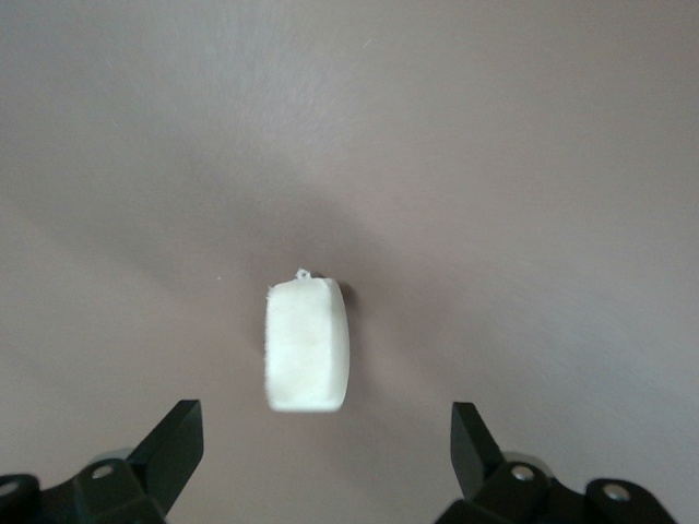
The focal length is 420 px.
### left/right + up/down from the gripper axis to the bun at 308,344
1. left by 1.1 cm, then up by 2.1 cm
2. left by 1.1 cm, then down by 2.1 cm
1.

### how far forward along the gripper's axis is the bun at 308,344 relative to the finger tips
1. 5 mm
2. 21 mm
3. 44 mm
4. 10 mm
3.

